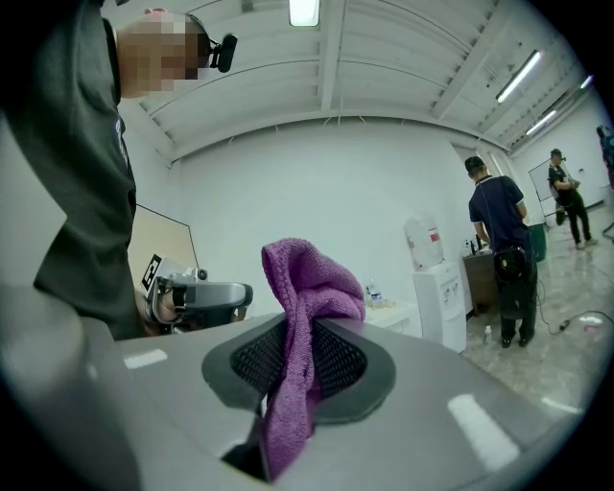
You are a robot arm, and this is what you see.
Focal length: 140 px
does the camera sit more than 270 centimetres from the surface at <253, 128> nope
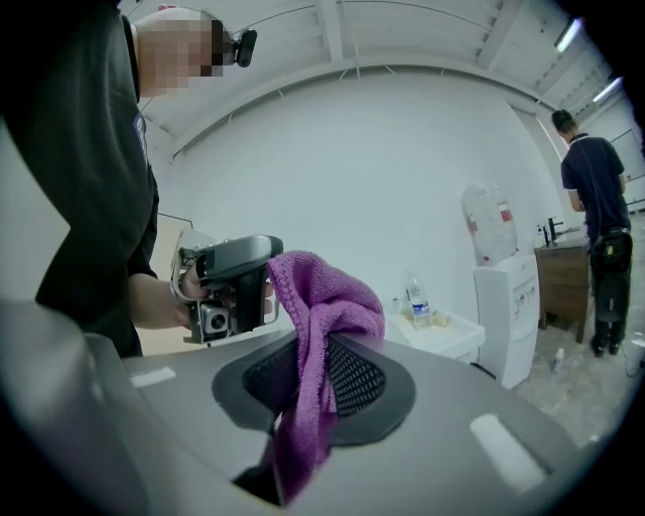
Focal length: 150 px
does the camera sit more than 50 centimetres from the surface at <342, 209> yep
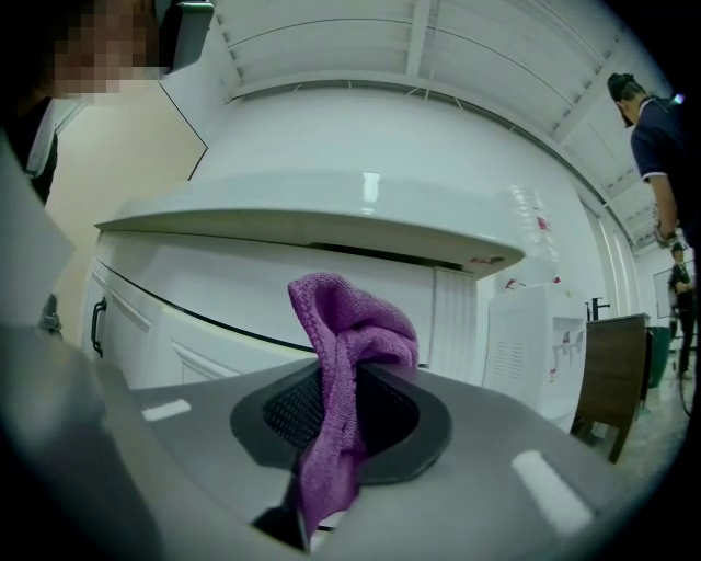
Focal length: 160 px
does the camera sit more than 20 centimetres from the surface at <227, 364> nope
